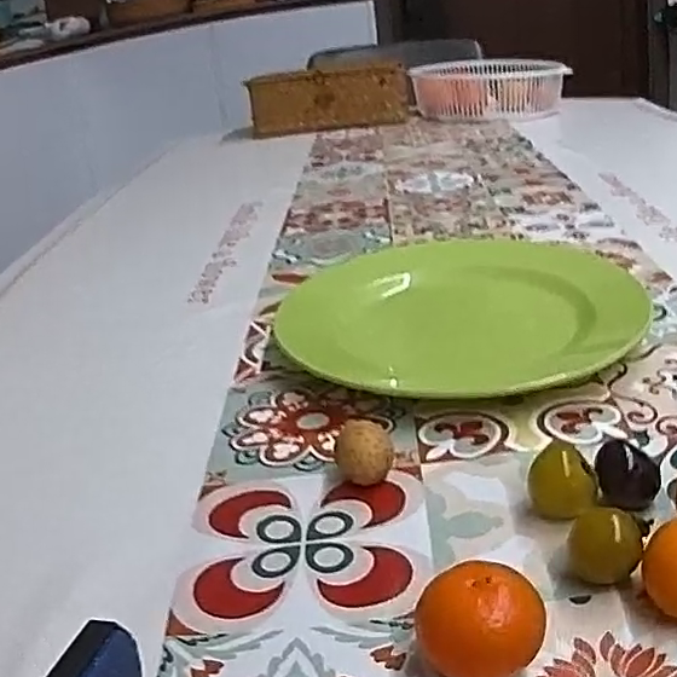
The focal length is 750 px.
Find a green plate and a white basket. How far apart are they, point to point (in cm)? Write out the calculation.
Green plate: at (463, 319), depth ≈ 44.0 cm
White basket: at (490, 86), depth ≈ 106.4 cm
Difference across the image ≈ 47.1 cm
Depth difference = 106.4 − 44.0 = 62.4 cm
Straight-line distance = √(difference across the image² + depth difference²) = √(47.1² + 62.4²) = 78.2 cm
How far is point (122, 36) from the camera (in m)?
1.804
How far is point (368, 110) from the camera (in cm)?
109.7
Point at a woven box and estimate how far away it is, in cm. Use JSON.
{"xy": [327, 98], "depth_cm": 108.6}
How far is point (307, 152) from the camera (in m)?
0.971
